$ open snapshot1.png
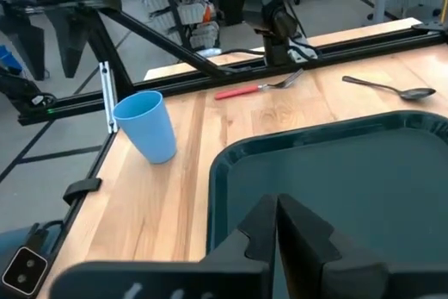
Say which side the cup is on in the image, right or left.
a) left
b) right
a)
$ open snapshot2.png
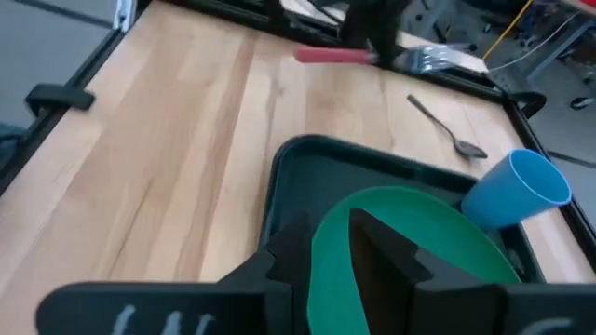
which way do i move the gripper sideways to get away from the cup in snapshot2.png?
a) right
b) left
b)
